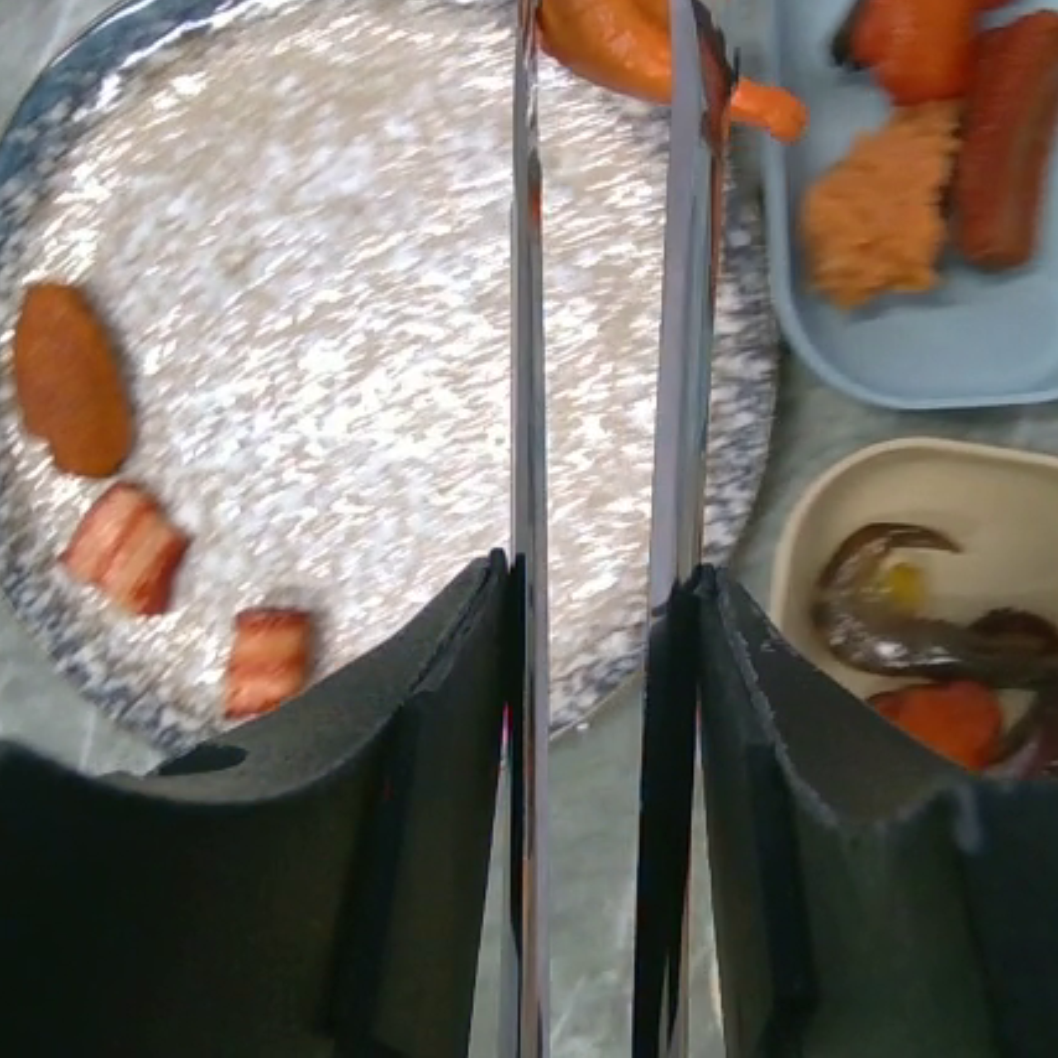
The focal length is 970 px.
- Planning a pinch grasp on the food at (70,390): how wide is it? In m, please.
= 0.033
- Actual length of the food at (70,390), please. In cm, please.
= 6.5
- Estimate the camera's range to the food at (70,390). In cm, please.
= 31.0
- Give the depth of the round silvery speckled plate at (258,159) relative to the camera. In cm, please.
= 31.6
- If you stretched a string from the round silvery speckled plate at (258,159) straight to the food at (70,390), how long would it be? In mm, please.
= 96
